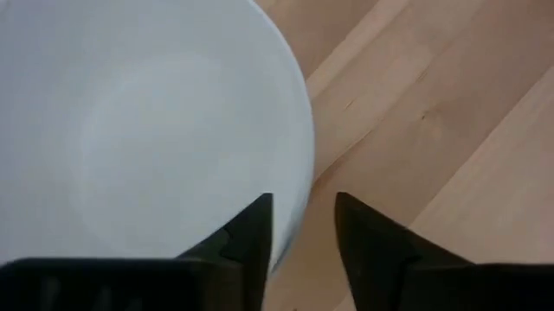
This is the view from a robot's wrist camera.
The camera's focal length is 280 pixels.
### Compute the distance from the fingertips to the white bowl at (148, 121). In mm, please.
approx. 111 millimetres

